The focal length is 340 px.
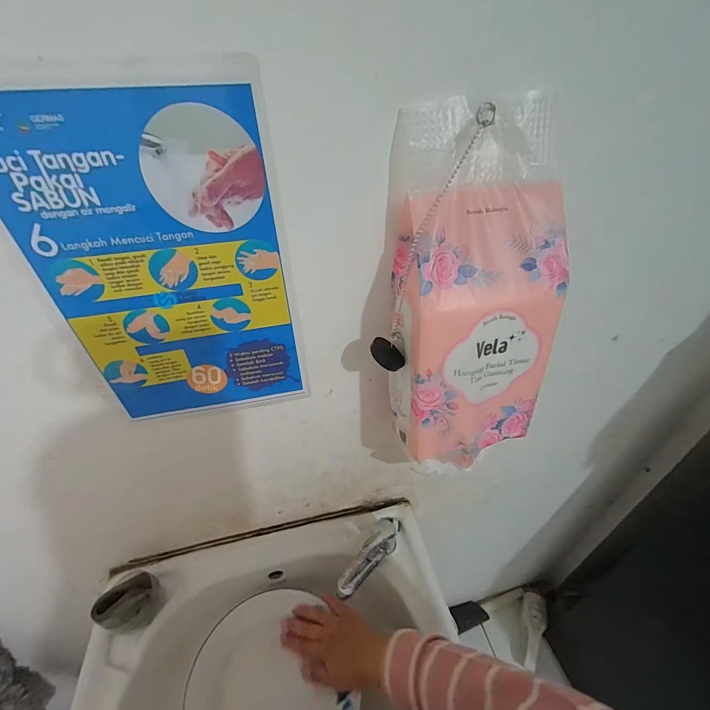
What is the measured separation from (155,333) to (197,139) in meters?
0.17

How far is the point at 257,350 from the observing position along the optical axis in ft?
1.18

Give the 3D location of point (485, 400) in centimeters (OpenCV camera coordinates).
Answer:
(13.6, 4.8, 35.3)

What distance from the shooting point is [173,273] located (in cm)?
29.2

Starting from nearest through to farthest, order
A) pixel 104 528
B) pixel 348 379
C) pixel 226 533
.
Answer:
pixel 348 379
pixel 104 528
pixel 226 533

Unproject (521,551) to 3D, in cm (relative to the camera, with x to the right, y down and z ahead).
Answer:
(51.7, 61.0, 105.0)

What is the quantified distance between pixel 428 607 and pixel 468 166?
59.2cm

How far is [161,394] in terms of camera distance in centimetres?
36.3

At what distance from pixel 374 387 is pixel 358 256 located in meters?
0.17

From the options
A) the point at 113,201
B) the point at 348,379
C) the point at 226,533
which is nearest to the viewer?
the point at 113,201

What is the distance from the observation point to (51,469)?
0.39m

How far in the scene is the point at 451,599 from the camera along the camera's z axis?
1202 millimetres

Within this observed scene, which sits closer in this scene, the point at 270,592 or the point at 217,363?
the point at 217,363

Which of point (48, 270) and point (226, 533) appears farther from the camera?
point (226, 533)

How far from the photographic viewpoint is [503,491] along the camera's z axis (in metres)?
1.04

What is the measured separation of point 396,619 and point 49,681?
79.9 cm

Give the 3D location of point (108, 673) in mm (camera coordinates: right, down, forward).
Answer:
(-336, 433, 462)

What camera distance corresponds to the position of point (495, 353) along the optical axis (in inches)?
12.63

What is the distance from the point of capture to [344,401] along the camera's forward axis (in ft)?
1.43

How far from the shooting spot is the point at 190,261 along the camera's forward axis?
289mm

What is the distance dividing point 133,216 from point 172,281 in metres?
0.06

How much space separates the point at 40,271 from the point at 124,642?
53.2cm

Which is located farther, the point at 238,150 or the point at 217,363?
the point at 217,363
